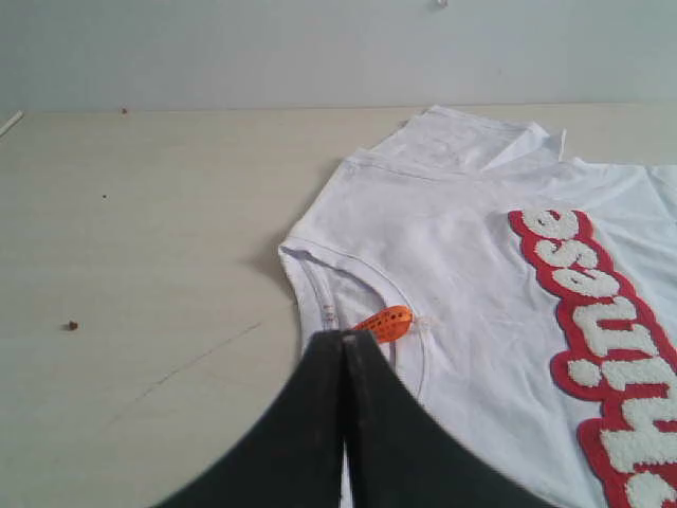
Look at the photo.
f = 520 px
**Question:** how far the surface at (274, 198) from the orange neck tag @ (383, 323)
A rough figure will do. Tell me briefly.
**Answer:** About 0.20 meters apart.

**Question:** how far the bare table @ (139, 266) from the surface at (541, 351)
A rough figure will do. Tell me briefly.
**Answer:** About 0.30 meters apart.

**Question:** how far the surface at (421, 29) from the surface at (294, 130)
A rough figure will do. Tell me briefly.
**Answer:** About 0.19 meters apart.

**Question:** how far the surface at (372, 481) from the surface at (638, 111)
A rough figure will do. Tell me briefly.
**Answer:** About 0.71 meters apart.

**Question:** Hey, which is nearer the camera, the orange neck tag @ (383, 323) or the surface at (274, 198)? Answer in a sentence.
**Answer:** The orange neck tag @ (383, 323) is nearer the lens.

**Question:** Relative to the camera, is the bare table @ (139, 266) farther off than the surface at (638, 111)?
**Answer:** no

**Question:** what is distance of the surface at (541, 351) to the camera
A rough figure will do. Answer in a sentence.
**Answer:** The surface at (541, 351) sits about 0.34 meters away.

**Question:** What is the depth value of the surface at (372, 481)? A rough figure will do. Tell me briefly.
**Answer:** Roughly 0.06 meters from the viewpoint.

